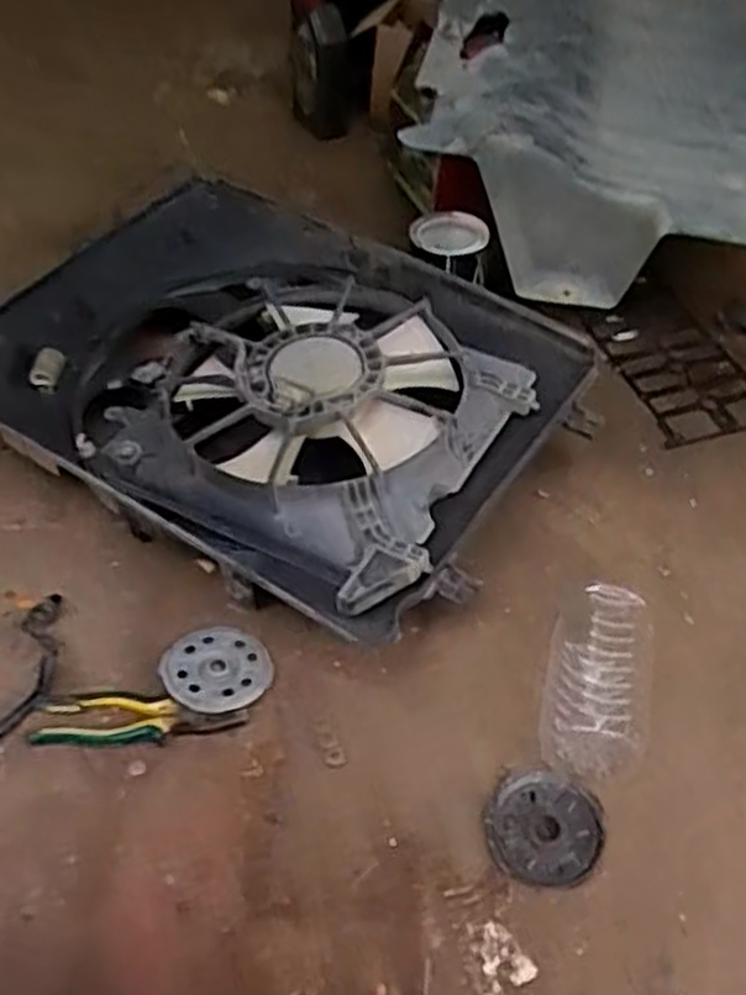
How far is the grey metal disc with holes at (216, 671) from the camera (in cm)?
90.4
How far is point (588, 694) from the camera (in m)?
0.828
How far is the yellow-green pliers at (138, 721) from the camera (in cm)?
86.9
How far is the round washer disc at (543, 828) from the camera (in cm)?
82.1
